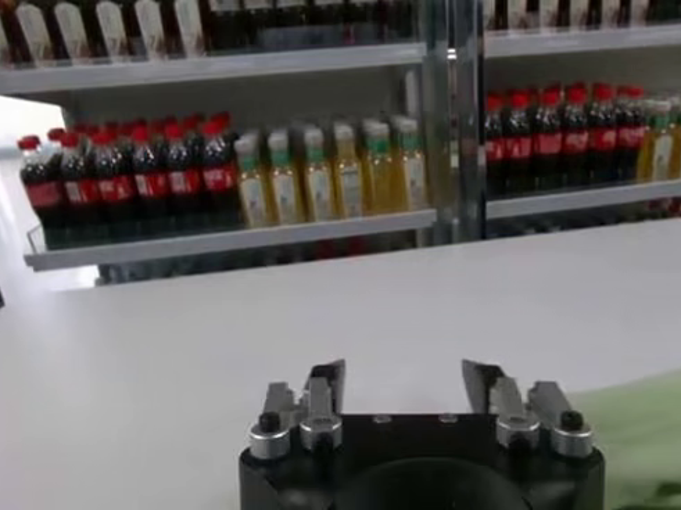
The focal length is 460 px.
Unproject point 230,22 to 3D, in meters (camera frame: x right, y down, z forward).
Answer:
(-0.222, -0.474, 0.959)

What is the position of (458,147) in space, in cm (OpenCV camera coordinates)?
(24.0, -21.7, 91.4)

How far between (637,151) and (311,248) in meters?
0.85

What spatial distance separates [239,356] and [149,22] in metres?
0.83

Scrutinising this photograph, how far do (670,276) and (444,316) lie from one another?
0.782 ft

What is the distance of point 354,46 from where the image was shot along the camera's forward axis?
3.186 feet

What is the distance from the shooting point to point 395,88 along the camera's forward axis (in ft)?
4.36

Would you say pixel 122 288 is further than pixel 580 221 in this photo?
No

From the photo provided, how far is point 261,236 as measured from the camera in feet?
3.35

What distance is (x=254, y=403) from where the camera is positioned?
0.32 m

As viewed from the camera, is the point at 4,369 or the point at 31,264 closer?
the point at 4,369

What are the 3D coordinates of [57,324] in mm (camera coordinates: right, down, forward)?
(-277, 69, 470)

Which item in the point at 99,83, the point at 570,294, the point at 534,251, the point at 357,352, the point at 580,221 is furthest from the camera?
the point at 580,221

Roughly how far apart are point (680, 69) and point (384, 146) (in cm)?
107.3

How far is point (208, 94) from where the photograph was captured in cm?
128.8

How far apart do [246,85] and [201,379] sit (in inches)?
43.26

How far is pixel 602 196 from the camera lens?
1.05 metres

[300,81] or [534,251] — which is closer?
[534,251]

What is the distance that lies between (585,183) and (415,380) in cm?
96.9

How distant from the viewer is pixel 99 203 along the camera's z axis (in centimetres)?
100.6

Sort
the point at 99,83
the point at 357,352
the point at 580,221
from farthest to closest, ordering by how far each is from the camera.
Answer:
the point at 580,221, the point at 99,83, the point at 357,352

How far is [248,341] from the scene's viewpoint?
0.40m

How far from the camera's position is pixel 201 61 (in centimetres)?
94.2
